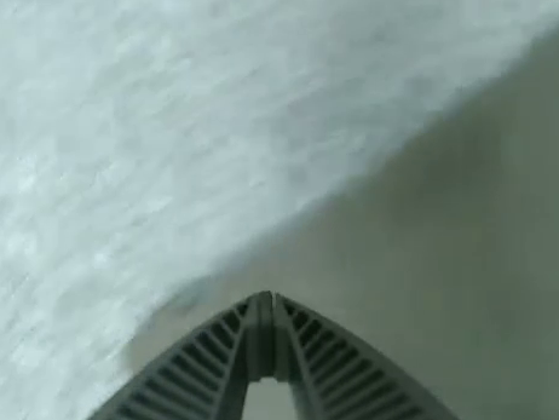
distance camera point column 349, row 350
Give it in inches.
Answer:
4.2 inches
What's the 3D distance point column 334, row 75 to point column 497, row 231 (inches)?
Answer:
3.4 inches
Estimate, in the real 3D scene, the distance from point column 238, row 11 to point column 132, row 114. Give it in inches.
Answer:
2.4 inches
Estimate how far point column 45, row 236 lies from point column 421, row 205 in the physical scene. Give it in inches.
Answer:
6.2 inches
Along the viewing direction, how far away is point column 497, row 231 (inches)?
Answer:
8.0 inches
